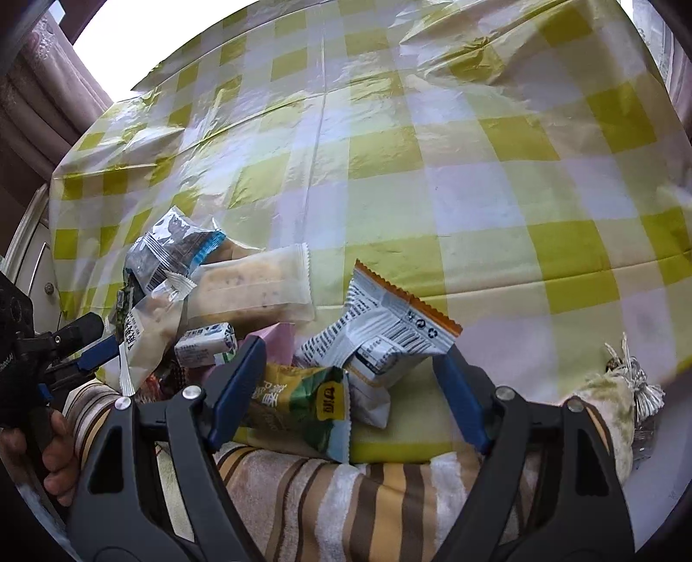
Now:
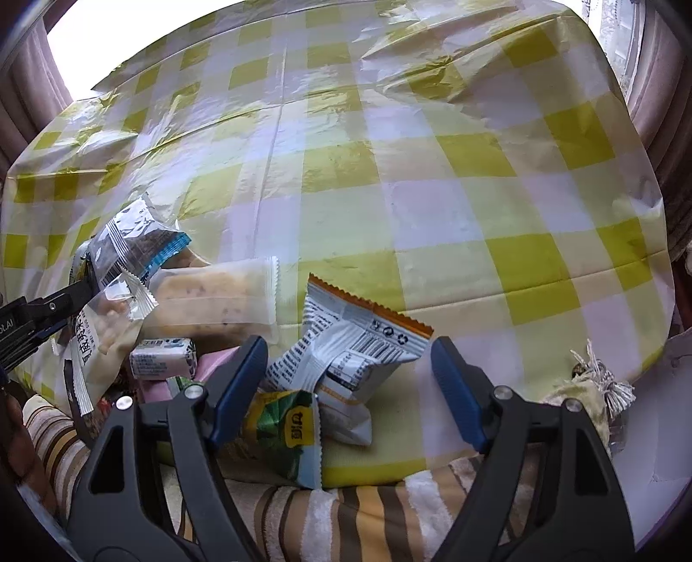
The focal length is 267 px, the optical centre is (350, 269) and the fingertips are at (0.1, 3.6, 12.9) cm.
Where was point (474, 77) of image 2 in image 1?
[512, 58]
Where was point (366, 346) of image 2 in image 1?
[397, 334]
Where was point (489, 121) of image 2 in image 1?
[531, 103]
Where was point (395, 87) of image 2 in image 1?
[435, 71]
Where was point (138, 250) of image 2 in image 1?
[178, 253]
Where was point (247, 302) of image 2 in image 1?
[283, 285]
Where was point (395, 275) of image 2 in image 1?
[437, 259]
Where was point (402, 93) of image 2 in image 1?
[443, 77]
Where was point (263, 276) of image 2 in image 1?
[295, 262]
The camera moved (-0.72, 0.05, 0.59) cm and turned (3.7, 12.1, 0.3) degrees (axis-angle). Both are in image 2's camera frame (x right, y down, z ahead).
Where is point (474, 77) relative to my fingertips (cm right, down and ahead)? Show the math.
In image 1: (512, 58)
Lens distortion: too large to triangulate
Depth by eye ≈ 19.0 cm
Right of the camera ≈ 12.2 cm
Down from the camera ≈ -18.9 cm
Offset = (right, down, depth) − fingertips = (12.2, -18.9, 19.0) − (0.1, 3.6, 12.9) = (12.1, -22.5, 6.1) cm
If I closed now, would that point be between the fingertips? no
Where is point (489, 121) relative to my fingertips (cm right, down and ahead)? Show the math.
In image 1: (531, 103)
Lens distortion: too large to triangulate
Depth by eye ≈ 19.4 cm
Right of the camera ≈ 12.9 cm
Down from the camera ≈ -13.7 cm
Offset = (right, down, depth) − fingertips = (12.9, -13.7, 19.4) − (0.1, 3.6, 12.9) = (12.8, -17.3, 6.5) cm
If I closed now, would that point be between the fingertips? no
